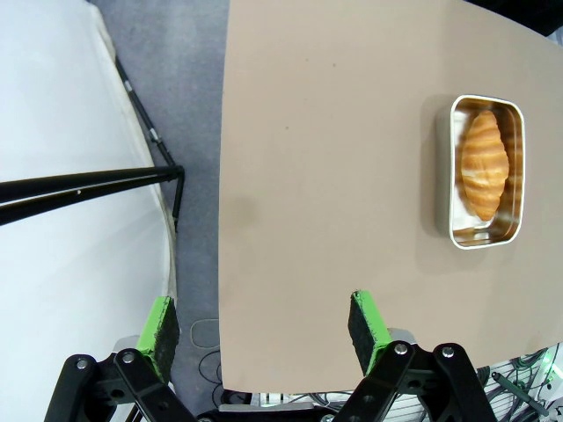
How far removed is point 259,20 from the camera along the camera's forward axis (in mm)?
333

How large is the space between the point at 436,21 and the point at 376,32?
96 millimetres

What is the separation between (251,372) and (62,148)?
28.39 inches

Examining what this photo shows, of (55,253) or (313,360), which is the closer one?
(313,360)

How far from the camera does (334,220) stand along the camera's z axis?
386 millimetres

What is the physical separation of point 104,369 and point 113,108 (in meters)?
1.181

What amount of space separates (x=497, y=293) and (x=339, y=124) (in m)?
0.371

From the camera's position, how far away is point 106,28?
1031 mm

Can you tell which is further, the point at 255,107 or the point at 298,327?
the point at 298,327

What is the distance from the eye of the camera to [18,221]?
0.488 meters

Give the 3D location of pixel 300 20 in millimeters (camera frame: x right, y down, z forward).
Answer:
(23, -235, 335)

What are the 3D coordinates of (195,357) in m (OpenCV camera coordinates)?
(-0.412, 0.682, 1.396)

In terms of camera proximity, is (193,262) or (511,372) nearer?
(511,372)

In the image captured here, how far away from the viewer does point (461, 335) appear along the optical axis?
435 mm

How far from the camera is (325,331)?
417 mm

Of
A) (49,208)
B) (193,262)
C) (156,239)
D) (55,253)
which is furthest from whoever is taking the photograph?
(193,262)

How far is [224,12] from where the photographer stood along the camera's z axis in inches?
41.77

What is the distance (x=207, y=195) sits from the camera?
48.01 inches

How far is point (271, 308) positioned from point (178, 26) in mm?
1156

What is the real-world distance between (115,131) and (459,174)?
107.6 cm

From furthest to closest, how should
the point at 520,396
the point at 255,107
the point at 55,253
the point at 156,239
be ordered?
the point at 156,239 → the point at 520,396 → the point at 55,253 → the point at 255,107

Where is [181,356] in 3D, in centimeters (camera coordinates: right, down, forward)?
(-48.1, 68.1, 139.0)

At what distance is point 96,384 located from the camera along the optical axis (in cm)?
8.2
